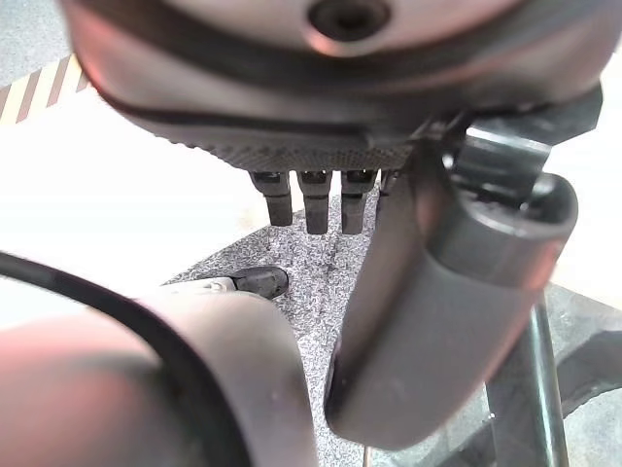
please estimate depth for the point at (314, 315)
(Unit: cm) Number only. 62.3
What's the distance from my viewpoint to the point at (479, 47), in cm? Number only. 4.5
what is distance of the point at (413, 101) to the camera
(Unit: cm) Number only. 5.3
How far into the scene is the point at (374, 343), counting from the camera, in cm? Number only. 7.2
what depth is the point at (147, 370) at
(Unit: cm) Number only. 6.2
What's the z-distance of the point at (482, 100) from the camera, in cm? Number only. 5.2
